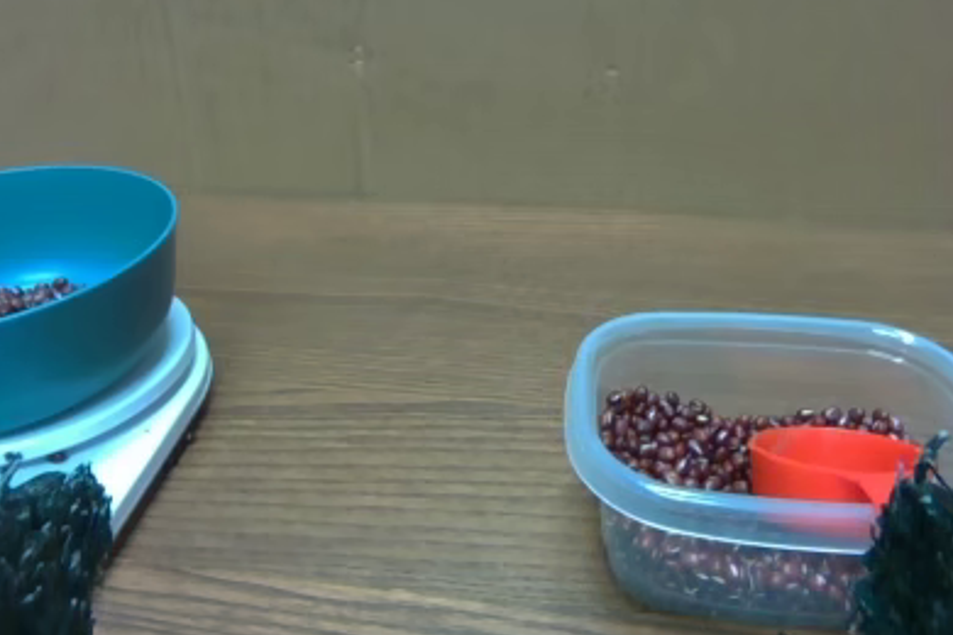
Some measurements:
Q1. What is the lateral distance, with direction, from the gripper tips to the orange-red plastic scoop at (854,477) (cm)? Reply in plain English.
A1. Laterally, the orange-red plastic scoop at (854,477) lies away from the gripper tips by 11.8 centimetres right.

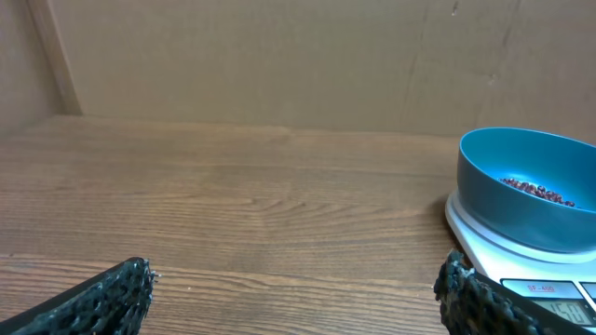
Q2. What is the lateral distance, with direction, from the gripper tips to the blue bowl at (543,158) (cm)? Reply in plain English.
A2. Laterally, the blue bowl at (543,158) lies away from the gripper tips by 29.9 centimetres right.

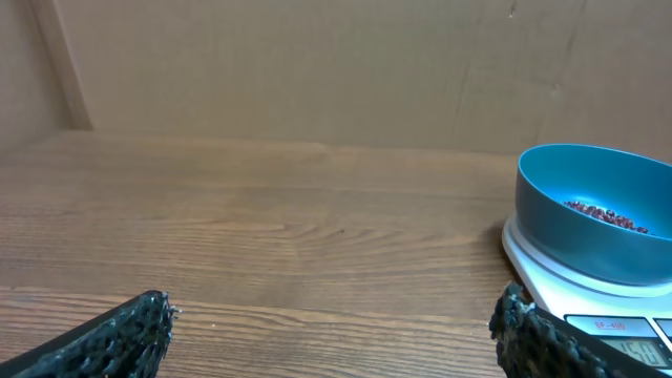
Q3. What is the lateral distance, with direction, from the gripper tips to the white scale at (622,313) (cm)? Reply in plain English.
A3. Laterally, the white scale at (622,313) lies away from the gripper tips by 23.5 centimetres right.

